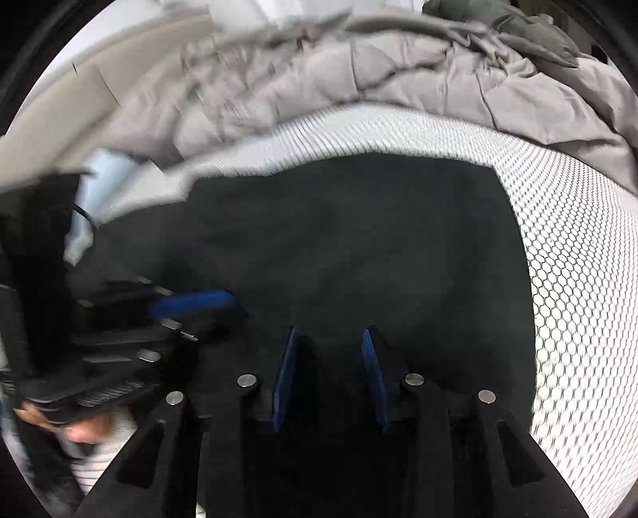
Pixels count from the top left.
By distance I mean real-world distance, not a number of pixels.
(1) Report the point-to-point distance between the spot at (170, 411) and the spot at (400, 418).
Solution: 6.8 centimetres
(2) distance from camera to the spot at (270, 122)?
Solution: 36.8 centimetres
(3) How distant is the spot at (270, 122) from the spot at (362, 68)?
Solution: 18.9 centimetres
(4) Please determine how far apart the spot at (483, 115) and the spot at (220, 454) are.
Solution: 41.8 centimetres
(5) Which is closer to where the photo was taken from, the spot at (220, 454) or the spot at (483, 115)?
Solution: the spot at (220, 454)
(6) In terms of distance from the camera, does the spot at (400, 418) exceed the spot at (362, 68)? Return a boolean.
Solution: false
(7) Given the spot at (170, 411) and the spot at (439, 124), return the one farther from the camera.
Solution: the spot at (439, 124)
